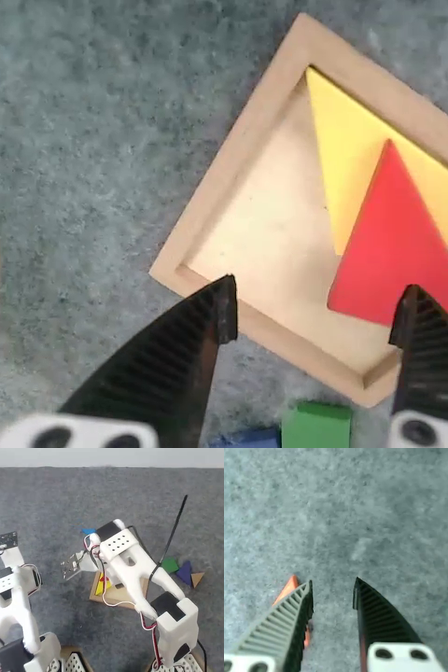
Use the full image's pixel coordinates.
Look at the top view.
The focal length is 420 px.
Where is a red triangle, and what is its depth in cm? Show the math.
Pixel: (398, 252)
Edges: (328, 308), (446, 247)
Size in the image = √((446 − 328)² + (308 − 247)²) = 133 px
True size ≈ 5.0 cm
Distance = focal length × true size / size in the image = 420 × 5.0 / 133 = 15.8 cm
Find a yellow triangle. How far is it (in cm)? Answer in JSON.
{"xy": [352, 159], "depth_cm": 14.3}
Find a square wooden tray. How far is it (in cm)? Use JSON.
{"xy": [237, 153], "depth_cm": 15.1}
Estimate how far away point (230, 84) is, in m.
0.149
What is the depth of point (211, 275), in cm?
19.0
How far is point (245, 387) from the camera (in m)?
0.225
